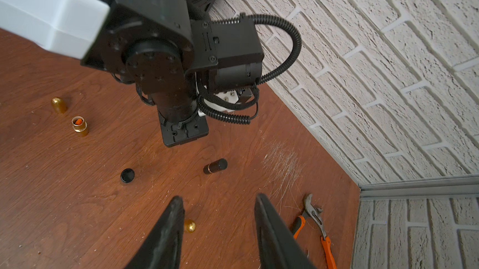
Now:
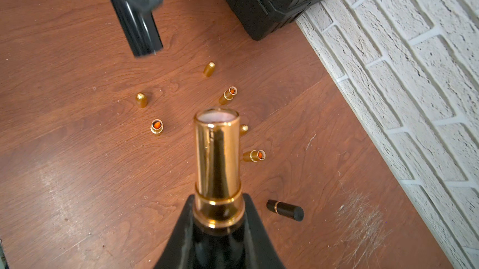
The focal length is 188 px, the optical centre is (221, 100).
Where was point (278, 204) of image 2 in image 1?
[210, 164]
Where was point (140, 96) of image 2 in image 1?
[56, 100]
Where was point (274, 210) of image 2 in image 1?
[208, 171]
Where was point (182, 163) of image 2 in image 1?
[116, 154]
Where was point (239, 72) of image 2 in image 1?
hidden
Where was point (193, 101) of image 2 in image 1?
[117, 98]
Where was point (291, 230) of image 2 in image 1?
[228, 185]
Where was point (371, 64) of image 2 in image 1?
[268, 41]
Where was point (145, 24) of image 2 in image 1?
moved
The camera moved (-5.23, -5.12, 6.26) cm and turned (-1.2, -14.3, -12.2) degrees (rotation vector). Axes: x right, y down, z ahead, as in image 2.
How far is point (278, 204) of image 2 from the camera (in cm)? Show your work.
Same point in image 1: (210, 164)
Lens distortion: small, but non-square pixels can throw off triangulation
Estimated depth ≈ 33.3 cm
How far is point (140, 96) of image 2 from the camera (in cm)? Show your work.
Same point in image 1: (56, 100)
Lens distortion: small
With the camera's turn undone = (56, 100) rotated by (1.2, 14.3, 12.2) degrees = (128, 71)
Parallax in y = 71 − 96 = -25 px
Pixels from centre = 71 − 100 = -29 px
Depth = (focal length × move down − pixels from centre × move ahead) / parallax = (188 × (-5.12) − (-29) × 6.26) / (-25) = (-962.56 − (-181.54)) / (-25) = -781.02 / (-25) = 31.2 cm
